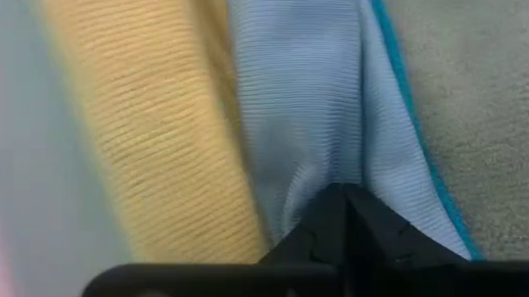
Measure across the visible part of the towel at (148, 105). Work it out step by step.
Physical size ≈ 3.8 cm
Opposite edges: (87, 124), (216, 85)
Size in the image = √((216 − 87)² + (124 − 85)²) = 135 px
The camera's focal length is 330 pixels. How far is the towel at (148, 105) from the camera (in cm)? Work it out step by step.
Distance from the camera = focal length × physical size ÷ size in the image = 330 × 3.8 ÷ 135 = 9.3 cm
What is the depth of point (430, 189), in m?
0.097
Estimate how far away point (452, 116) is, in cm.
10.1
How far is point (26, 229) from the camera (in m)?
0.132
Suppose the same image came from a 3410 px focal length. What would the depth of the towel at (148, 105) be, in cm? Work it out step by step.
Distance from the camera = focal length × physical size ÷ size in the image = 3410 × 3.8 ÷ 135 = 96.0 cm
